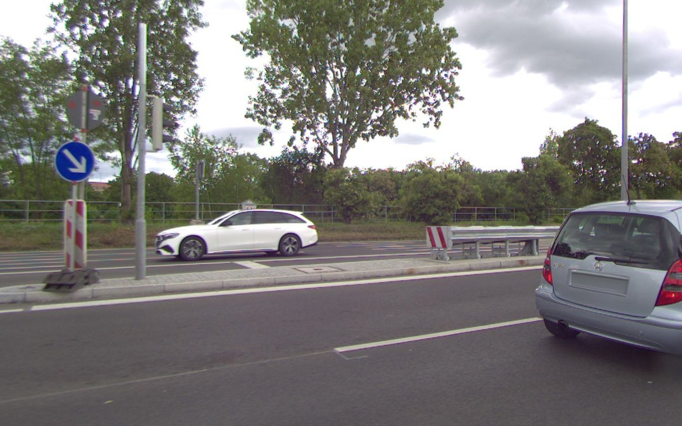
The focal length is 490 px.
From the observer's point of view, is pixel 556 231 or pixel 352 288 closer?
pixel 556 231

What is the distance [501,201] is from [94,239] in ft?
114

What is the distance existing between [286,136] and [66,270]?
2749 cm

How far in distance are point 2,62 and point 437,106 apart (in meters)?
26.5

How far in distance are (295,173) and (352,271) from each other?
32.1 m

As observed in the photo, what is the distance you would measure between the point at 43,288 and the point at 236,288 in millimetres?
2697

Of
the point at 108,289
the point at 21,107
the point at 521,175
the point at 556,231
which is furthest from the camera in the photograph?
the point at 521,175

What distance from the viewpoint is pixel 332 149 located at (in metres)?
35.7

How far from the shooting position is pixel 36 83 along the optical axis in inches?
1167

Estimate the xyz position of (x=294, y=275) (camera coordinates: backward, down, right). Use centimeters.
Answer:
(-903, 110, -85)

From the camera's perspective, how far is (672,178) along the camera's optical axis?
2104 inches

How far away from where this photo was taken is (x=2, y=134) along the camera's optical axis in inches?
1090

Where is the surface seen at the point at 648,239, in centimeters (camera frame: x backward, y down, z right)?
(-380, 21, 251)

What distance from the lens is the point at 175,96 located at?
25.1 meters

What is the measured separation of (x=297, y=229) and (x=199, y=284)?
295 inches

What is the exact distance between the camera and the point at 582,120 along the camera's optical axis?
50.5 metres

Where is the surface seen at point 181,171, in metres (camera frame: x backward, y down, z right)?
(-37.39, -3.03, -11.95)

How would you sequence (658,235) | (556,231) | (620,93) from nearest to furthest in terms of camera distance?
(658,235) → (556,231) → (620,93)

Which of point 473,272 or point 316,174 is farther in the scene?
point 316,174

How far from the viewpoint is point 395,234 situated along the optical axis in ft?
97.7

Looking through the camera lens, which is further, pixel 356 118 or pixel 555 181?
pixel 555 181

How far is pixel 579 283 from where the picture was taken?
3.98 meters

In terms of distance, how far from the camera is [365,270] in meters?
9.66
